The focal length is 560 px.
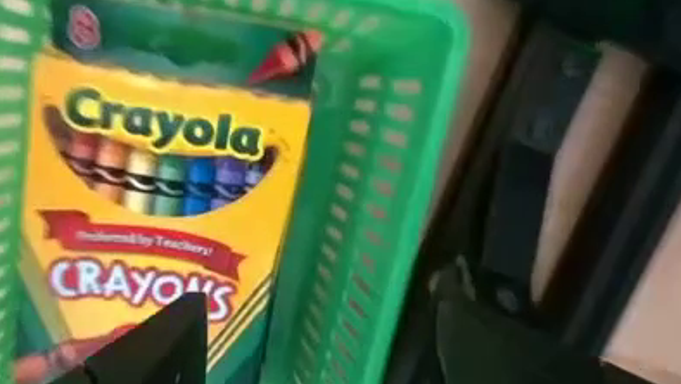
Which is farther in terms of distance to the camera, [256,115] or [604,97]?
[604,97]

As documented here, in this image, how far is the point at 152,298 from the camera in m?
0.165

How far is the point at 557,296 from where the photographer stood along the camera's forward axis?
216mm

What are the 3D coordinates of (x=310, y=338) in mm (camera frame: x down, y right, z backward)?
(50, -11, -190)

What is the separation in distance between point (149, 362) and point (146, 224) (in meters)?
0.096

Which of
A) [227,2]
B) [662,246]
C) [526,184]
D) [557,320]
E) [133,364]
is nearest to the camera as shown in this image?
[133,364]

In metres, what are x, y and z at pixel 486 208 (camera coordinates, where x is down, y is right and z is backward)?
(0.005, 0.045, -0.181)

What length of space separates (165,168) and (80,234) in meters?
0.032

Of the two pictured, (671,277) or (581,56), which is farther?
(671,277)

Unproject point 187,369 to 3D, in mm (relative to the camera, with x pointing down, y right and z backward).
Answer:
(27, -23, -82)

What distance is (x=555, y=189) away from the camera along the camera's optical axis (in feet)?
0.713

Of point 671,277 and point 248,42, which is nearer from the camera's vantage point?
point 248,42

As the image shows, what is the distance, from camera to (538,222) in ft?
0.599

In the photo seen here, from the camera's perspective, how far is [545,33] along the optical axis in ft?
0.616

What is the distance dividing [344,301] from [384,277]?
26mm

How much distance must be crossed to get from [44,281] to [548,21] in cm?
17.4

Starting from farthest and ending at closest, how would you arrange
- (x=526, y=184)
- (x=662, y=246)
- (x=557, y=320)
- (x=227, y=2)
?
(x=662, y=246) > (x=557, y=320) > (x=526, y=184) > (x=227, y=2)

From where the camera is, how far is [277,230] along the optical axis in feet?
0.567

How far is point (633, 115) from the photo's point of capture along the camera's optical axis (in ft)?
0.706

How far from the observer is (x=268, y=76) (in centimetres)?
16.4

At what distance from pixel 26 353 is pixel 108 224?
4.8 cm

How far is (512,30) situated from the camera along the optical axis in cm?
20.4

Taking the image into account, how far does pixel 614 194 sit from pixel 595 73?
0.043 metres
